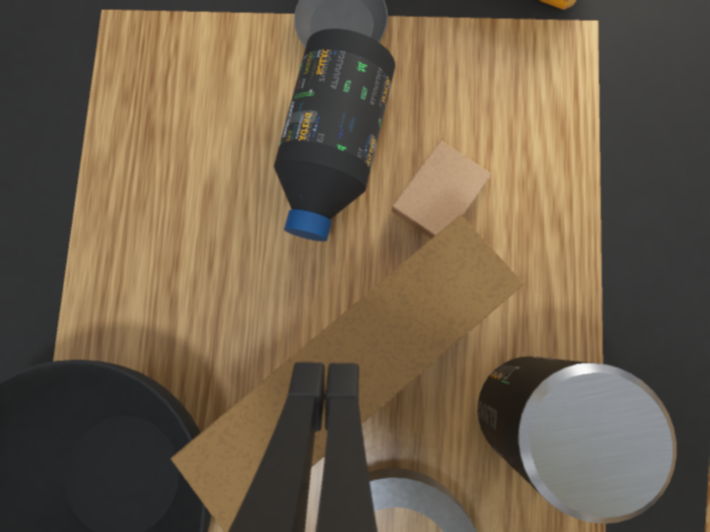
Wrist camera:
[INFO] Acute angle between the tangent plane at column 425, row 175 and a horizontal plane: 0°
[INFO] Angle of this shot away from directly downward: 9°
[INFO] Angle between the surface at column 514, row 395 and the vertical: 0°
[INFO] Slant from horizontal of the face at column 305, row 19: 40°
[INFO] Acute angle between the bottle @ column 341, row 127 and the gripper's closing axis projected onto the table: 78°
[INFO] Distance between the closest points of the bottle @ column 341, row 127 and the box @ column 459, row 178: 23 millimeters
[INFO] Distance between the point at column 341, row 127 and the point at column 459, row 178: 95 millimeters
